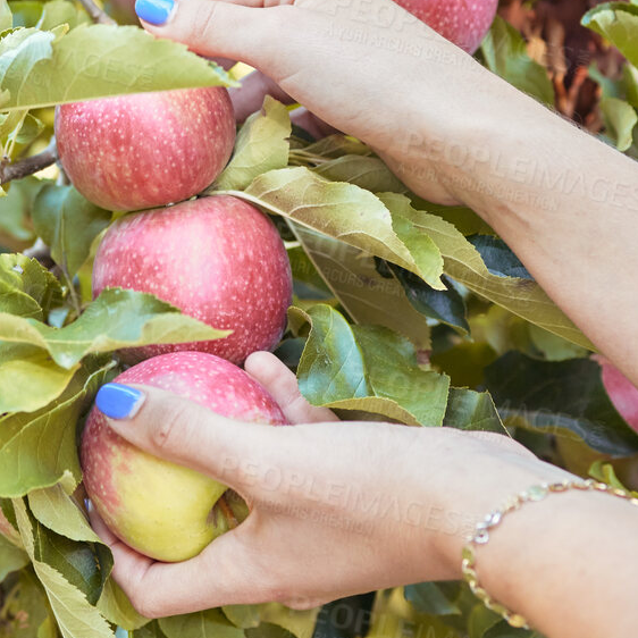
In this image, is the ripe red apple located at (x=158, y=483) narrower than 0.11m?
yes
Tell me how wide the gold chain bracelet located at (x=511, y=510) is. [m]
0.055
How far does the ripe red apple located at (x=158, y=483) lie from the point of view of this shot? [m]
0.674
